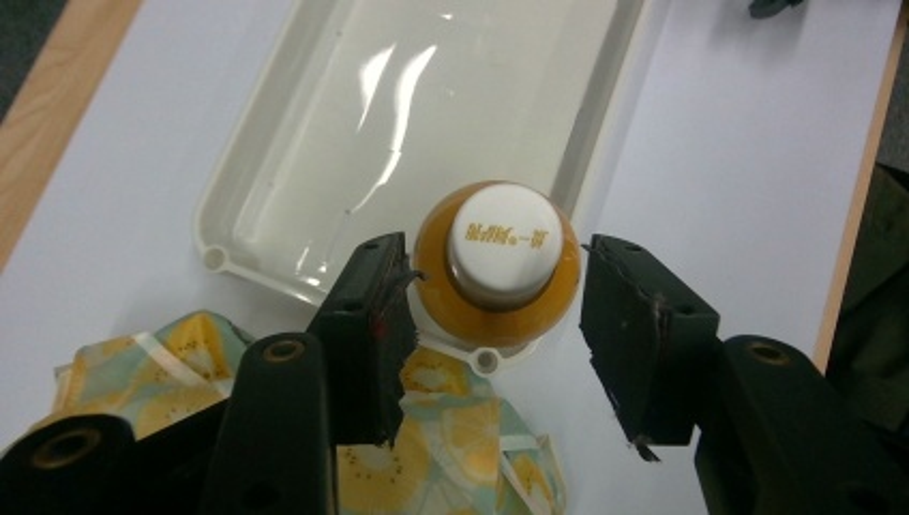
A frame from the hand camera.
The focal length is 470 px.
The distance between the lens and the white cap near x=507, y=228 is 9.9 cm.
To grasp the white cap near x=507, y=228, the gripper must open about 2.4 cm.
